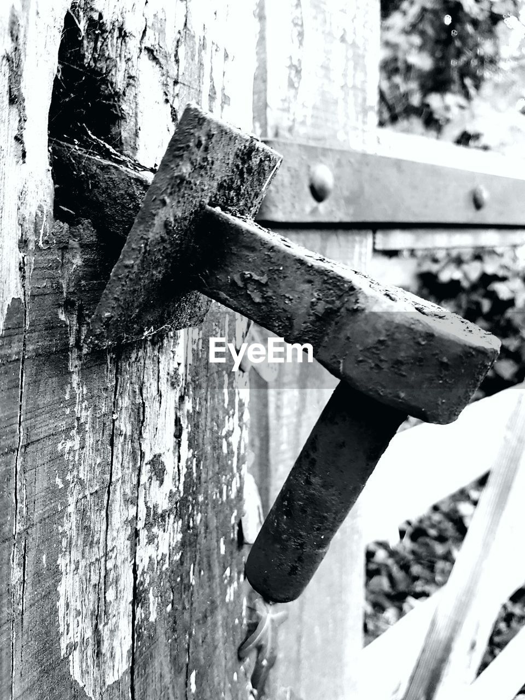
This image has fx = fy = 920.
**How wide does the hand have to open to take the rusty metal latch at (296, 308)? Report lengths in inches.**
It's about 4.7 in across.

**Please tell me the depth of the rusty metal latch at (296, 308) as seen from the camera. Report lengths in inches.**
I'd estimate 11.0 in.

